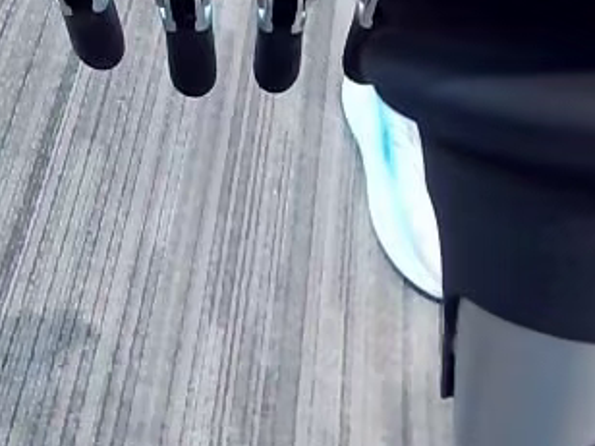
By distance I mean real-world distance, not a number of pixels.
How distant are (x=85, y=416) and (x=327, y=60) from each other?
1.199 ft

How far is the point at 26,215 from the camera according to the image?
389 millimetres

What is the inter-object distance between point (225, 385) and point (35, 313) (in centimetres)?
13.7

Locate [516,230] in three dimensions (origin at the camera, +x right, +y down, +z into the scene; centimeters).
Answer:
(2.3, 0.1, 6.1)

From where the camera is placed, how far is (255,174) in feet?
1.588

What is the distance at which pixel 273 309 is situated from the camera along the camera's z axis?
18.20 inches

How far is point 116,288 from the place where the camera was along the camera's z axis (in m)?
0.407

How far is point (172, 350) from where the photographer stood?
1.365 ft

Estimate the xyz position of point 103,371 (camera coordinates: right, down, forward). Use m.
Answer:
(-0.125, 0.094, 0.391)

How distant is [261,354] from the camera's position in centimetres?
44.8

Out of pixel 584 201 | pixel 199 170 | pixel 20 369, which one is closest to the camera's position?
pixel 584 201

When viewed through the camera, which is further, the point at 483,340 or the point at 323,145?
the point at 323,145

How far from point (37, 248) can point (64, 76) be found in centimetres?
12.8

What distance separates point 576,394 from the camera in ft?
0.231

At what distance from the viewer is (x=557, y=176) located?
0.055 m

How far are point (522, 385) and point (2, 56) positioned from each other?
42.7cm

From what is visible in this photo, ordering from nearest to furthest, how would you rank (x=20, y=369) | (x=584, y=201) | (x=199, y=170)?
(x=584, y=201), (x=20, y=369), (x=199, y=170)

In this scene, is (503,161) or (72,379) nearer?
(503,161)

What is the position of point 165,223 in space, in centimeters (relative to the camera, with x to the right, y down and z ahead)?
(-9.7, -0.1, 43.5)

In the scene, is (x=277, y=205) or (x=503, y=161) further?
(x=277, y=205)

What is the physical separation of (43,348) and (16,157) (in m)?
0.126

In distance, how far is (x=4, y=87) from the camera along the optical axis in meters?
0.400

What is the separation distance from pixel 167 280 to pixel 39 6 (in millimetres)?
225
